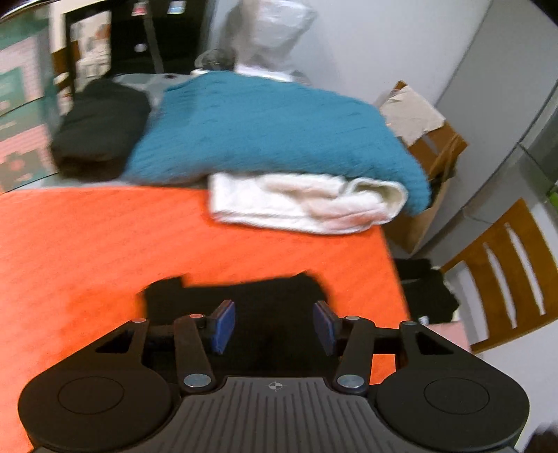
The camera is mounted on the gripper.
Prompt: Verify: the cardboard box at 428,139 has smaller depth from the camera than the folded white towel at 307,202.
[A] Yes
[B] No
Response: B

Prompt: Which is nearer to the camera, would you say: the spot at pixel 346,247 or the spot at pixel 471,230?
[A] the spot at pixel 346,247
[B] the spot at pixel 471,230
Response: A

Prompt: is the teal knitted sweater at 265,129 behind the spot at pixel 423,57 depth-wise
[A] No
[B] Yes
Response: A

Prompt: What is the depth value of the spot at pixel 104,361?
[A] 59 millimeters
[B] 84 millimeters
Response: A

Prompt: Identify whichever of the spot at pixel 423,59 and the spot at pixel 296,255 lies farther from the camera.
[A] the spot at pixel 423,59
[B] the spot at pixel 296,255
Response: A

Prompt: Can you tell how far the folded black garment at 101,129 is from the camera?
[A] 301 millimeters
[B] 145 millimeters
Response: A

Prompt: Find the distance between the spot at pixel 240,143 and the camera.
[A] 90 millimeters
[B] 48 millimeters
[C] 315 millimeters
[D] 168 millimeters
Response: C

